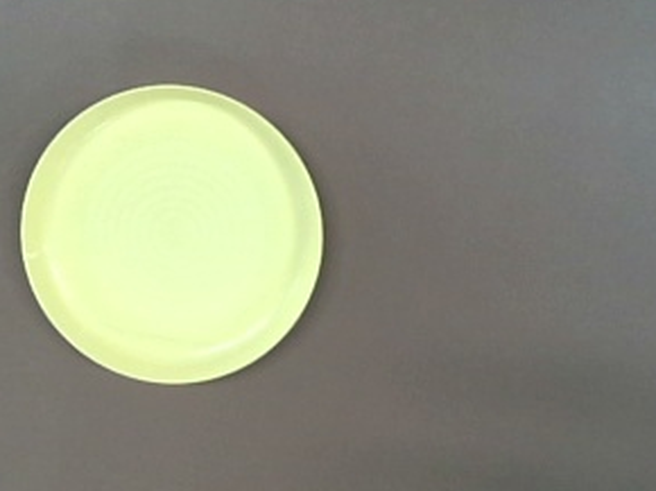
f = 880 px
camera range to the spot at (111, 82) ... 53 centimeters.
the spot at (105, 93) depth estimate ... 53 centimeters.
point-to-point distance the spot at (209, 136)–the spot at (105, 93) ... 7 centimeters.
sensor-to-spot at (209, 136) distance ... 53 centimeters.
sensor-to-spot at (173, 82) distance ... 54 centimeters.
